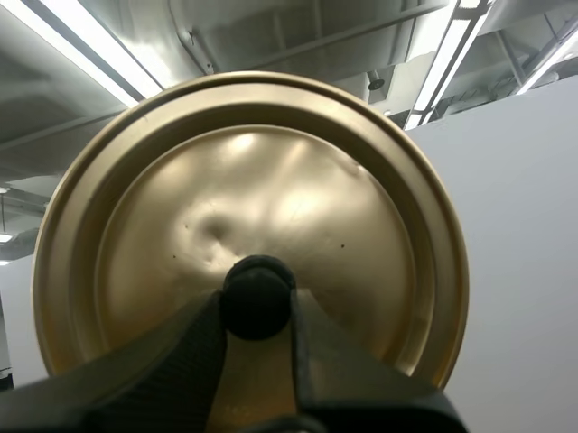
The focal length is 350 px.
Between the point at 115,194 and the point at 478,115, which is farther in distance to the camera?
the point at 478,115

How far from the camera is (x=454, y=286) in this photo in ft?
0.470

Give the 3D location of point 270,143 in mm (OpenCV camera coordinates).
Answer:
(-11, -31, 153)

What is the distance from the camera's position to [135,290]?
0.477 feet

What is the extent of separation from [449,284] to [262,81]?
116 mm

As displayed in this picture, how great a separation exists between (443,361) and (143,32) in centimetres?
171.3

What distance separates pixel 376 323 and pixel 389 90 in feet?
8.647

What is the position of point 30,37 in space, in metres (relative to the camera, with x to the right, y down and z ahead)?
(-1.038, -0.699, 1.364)

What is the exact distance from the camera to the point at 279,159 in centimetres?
15.2

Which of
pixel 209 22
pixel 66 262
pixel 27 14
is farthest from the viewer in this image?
pixel 209 22

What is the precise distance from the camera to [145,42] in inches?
59.64

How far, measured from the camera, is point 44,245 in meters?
0.137

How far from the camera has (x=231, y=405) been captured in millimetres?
139

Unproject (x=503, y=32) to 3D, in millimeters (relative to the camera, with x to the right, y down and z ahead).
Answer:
(1271, -1120, 2124)

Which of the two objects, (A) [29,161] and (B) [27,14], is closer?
(B) [27,14]

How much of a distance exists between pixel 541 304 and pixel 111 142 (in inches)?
18.89

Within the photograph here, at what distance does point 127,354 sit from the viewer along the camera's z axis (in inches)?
2.97

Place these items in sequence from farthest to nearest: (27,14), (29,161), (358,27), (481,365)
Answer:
(29,161) > (358,27) > (27,14) > (481,365)

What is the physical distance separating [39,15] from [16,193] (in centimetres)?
180.7

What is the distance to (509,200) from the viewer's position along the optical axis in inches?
17.10

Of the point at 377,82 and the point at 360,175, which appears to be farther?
the point at 377,82

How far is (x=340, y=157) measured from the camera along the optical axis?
155 mm

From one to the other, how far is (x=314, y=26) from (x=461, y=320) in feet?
5.791
